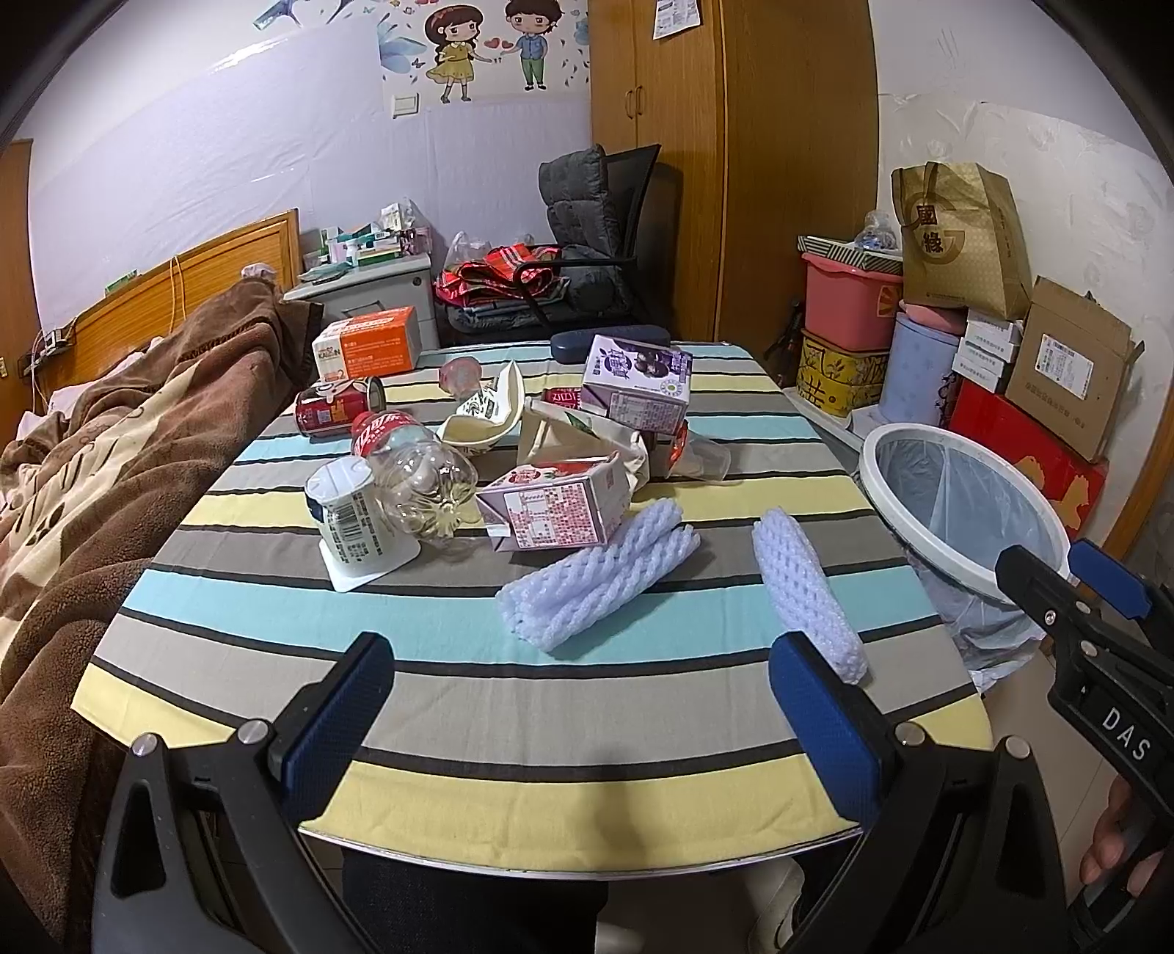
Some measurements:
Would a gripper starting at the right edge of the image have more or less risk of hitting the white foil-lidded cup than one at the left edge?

less

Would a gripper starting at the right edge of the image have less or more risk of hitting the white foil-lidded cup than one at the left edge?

less

